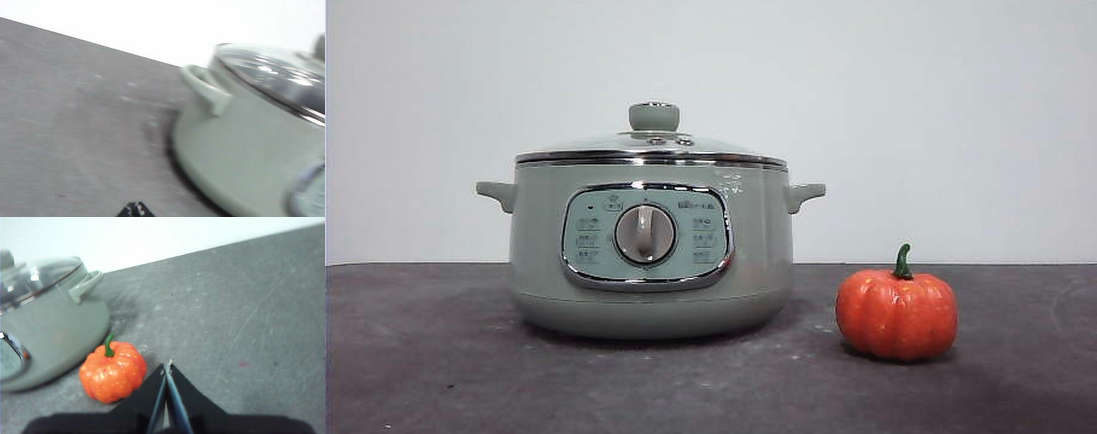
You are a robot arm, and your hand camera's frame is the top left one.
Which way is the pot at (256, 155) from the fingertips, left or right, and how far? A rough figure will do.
11 cm to the right
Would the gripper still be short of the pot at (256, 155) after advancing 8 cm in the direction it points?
Yes
